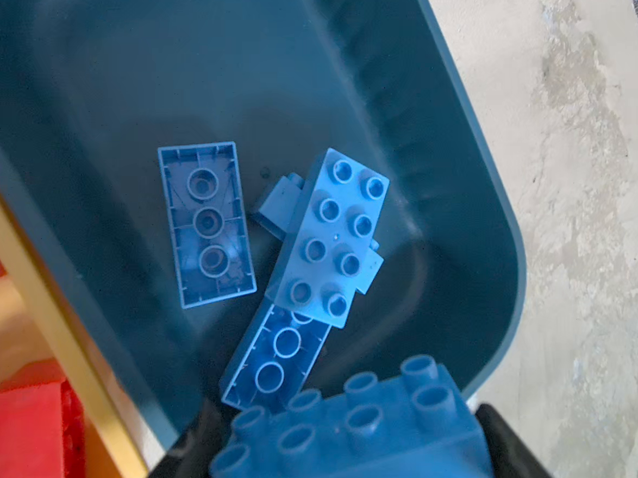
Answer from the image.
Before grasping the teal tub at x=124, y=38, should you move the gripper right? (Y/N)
N
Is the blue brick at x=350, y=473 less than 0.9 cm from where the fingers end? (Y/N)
N
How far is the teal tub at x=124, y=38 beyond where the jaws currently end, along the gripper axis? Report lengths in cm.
11.5 cm
